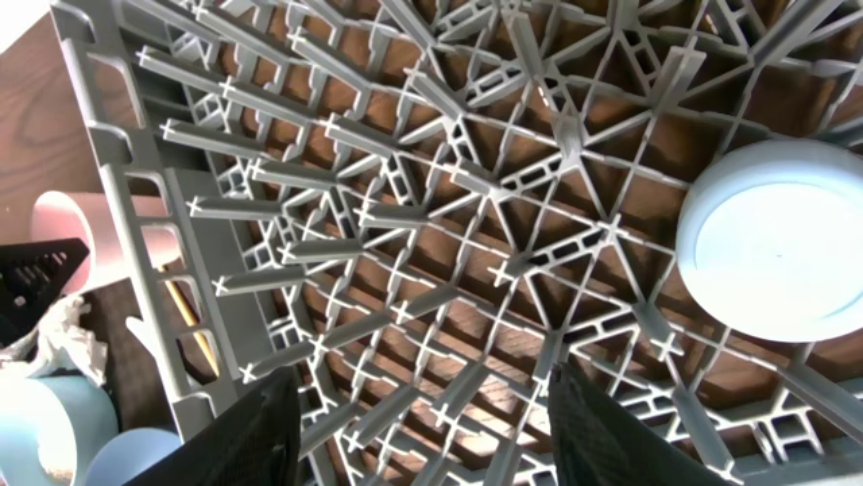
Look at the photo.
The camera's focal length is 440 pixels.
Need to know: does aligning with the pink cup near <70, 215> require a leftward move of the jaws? yes
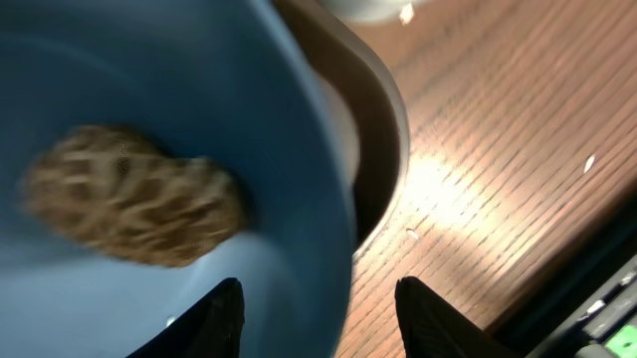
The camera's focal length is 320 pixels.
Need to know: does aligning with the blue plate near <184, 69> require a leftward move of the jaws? yes
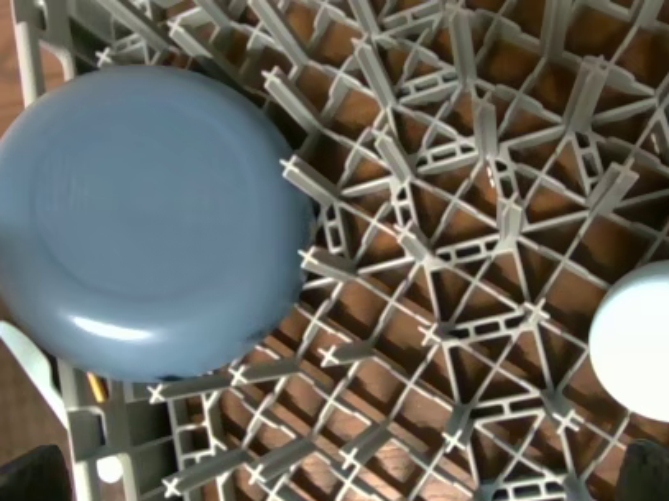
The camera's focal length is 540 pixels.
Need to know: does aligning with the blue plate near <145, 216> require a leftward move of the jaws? yes
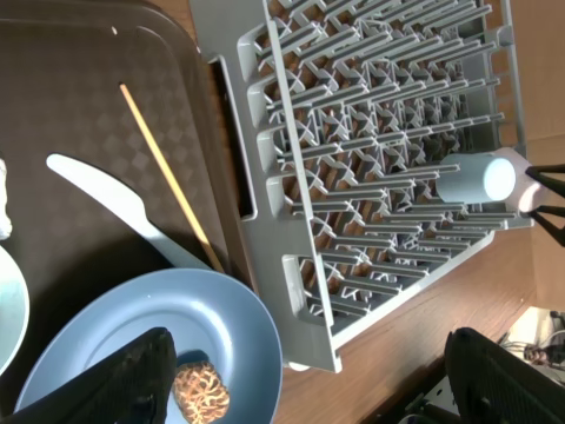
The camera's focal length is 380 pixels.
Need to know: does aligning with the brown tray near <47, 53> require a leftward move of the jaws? yes
